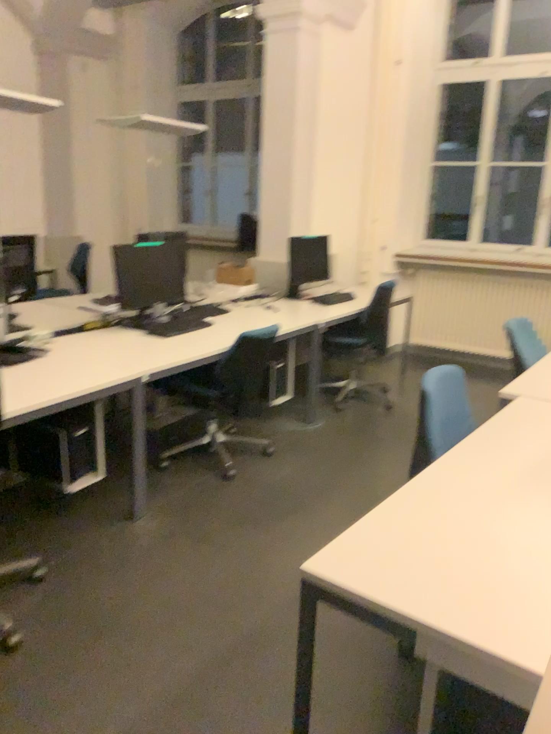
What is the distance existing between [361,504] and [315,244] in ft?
8.10

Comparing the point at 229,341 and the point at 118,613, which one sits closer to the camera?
the point at 118,613

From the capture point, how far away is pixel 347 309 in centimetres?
446

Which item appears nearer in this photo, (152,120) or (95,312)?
(152,120)

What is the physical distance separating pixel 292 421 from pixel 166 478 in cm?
117

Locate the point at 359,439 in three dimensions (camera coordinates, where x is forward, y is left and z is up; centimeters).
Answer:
(398, -55, -52)

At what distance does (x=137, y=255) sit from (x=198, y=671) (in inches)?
93.3

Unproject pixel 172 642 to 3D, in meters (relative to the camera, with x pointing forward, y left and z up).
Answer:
(2.12, 0.35, -0.98)

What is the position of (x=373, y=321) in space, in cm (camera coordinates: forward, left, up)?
(447, -72, 28)

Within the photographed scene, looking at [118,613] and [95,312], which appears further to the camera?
[95,312]

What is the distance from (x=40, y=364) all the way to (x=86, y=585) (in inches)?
39.8

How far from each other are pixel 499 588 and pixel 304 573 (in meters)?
0.40

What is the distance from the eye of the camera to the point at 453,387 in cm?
209

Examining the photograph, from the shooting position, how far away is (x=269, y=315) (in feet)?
13.2

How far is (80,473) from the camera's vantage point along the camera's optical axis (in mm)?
2947

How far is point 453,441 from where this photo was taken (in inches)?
82.4

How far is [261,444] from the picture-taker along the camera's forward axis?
3.82 meters

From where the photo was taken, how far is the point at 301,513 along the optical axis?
9.90ft

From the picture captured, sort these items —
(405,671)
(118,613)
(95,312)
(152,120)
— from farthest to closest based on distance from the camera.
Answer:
(95,312)
(152,120)
(118,613)
(405,671)

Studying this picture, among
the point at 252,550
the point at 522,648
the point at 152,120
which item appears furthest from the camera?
the point at 152,120

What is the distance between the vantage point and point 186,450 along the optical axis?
3.58 meters

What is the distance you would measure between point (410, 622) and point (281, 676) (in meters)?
0.99

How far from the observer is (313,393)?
15.5ft
